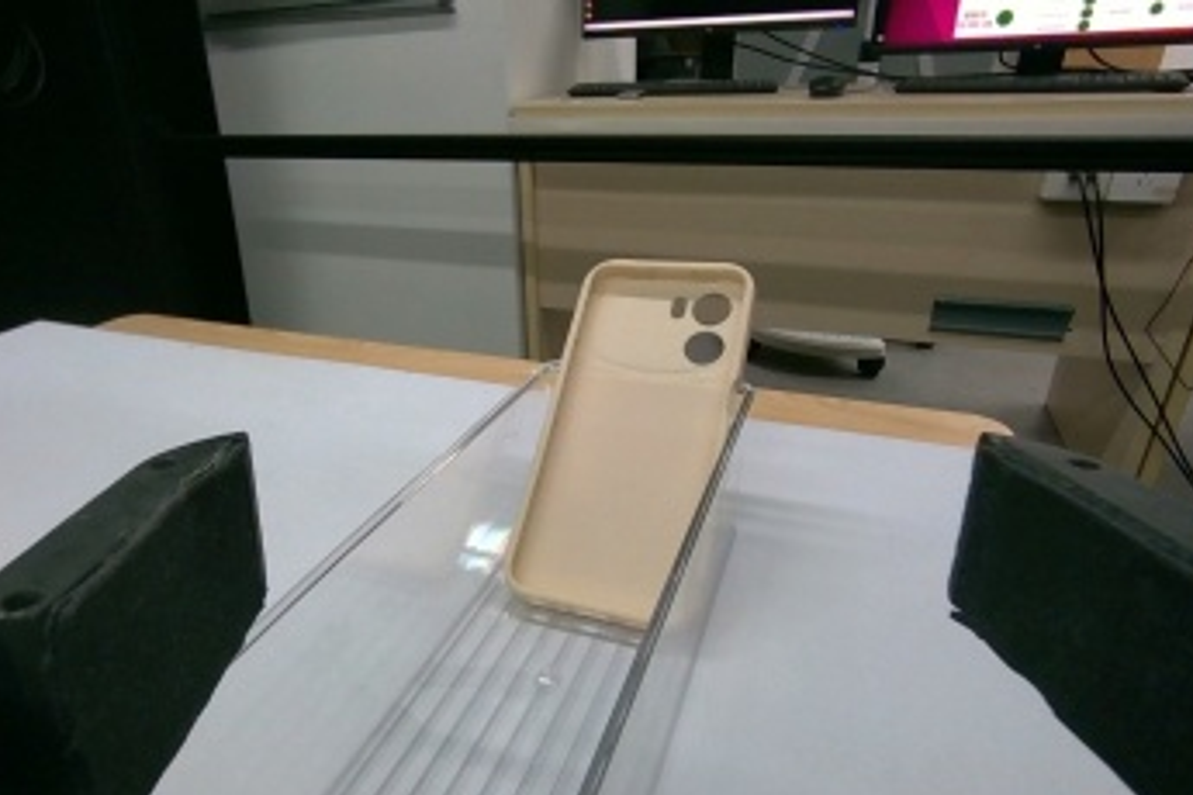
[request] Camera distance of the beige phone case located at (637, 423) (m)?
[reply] 0.33m
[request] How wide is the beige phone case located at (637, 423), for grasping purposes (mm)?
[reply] 76mm
